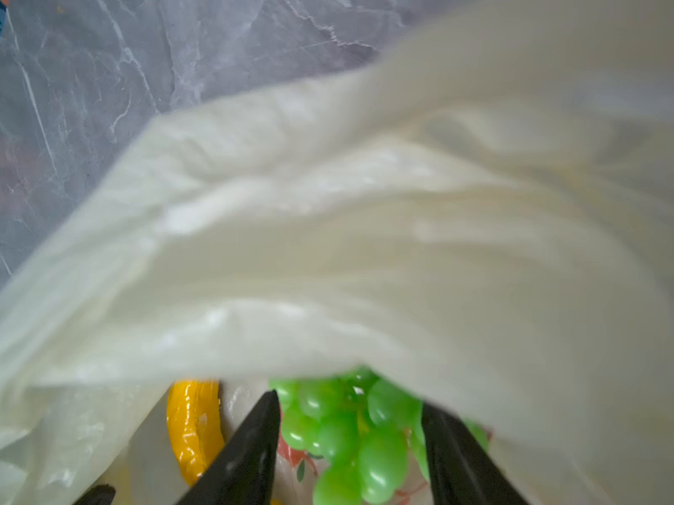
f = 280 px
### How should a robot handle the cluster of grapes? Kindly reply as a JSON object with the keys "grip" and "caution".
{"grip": "Close the fingers gently around the cluster, using light force.", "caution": "Avoid squeezing individual grapes or catching the thin material that hangs nearby."}

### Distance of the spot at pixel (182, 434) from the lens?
20.0 cm.

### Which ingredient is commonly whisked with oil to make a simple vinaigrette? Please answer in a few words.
Vinegar.

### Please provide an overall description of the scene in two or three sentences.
A thin, pale, translucent bag or sheet fills much of the view, lying over a grey surface with light, marble-like veins. Beneath its edge are a cluster of shiny green grapes and a yellow, banana-like object. The dark fingers of a gripper are visible at the bottom, in front of the grapes.

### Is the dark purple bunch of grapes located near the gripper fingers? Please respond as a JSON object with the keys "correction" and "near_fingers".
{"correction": "The grapes are bright green, not dark purple.", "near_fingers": true}

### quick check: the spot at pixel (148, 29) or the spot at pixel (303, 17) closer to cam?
The spot at pixel (303, 17).

